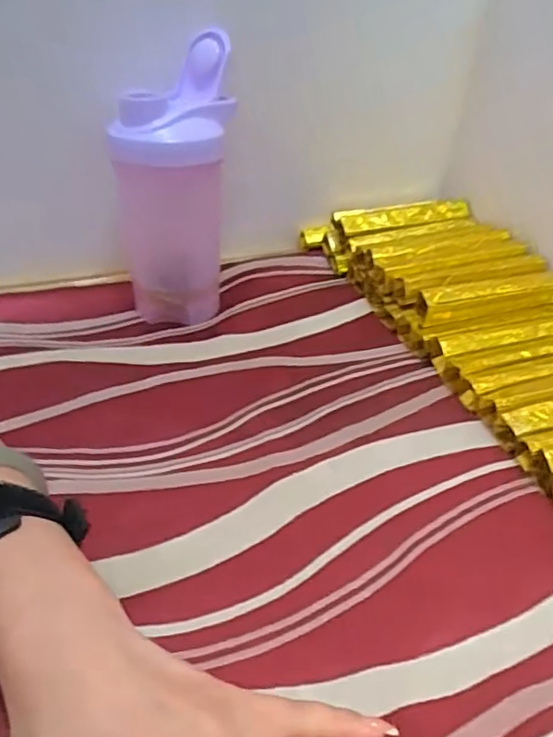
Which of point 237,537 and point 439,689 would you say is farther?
point 237,537

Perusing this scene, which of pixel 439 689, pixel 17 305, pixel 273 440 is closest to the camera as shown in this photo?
pixel 439 689

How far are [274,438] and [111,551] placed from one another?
0.123 metres

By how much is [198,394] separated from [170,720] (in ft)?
0.813

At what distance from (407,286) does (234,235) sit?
6.47 inches

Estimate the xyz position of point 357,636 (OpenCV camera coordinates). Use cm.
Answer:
(3.8, 12.5, 29.6)

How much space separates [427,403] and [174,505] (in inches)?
7.53

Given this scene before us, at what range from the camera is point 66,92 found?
1.097 ft

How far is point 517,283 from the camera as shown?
492 mm

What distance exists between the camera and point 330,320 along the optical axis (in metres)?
0.525

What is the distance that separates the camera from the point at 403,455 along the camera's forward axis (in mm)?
398

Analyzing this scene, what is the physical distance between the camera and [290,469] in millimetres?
384

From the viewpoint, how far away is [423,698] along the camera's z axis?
27.3cm

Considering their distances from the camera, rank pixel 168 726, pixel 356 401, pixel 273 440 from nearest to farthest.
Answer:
pixel 168 726, pixel 273 440, pixel 356 401

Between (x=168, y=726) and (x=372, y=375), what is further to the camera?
(x=372, y=375)

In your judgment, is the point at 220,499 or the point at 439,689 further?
the point at 220,499

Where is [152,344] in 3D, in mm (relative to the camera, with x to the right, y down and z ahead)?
(-97, -19, 491)

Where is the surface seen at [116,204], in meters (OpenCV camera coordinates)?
(-0.127, -0.130, 0.498)

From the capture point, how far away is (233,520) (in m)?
0.350

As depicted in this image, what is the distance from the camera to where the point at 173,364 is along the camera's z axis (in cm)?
46.5

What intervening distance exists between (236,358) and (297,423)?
0.284 ft

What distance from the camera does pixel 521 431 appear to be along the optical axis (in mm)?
389

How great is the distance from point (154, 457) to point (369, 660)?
0.565 feet
